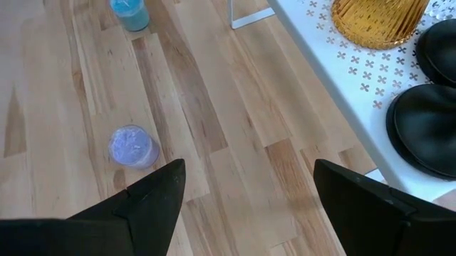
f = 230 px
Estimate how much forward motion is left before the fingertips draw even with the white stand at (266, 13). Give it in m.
Around 0.345 m forward.
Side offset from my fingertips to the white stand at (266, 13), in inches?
From here, 1.8 in right.
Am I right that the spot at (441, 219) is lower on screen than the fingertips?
Yes.
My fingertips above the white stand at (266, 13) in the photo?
No.
